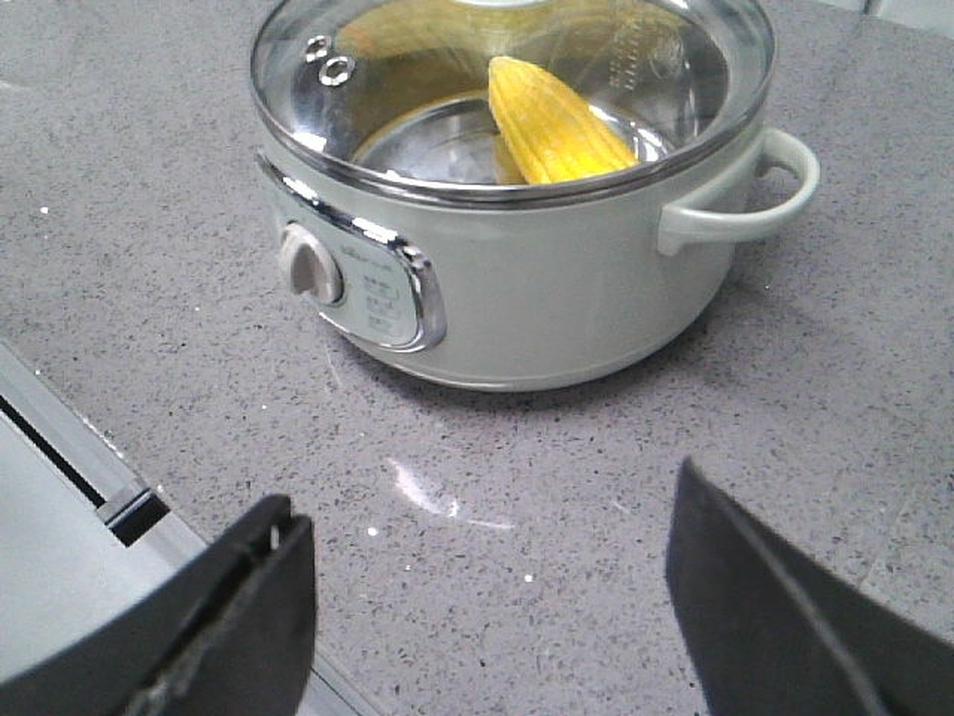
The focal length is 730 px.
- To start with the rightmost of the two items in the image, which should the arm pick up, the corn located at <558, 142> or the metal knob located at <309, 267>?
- the corn
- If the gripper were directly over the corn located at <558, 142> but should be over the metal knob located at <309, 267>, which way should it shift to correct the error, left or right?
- left
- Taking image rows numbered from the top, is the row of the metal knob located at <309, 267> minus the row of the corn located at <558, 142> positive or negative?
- positive
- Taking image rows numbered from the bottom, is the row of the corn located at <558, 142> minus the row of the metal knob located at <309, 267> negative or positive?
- positive
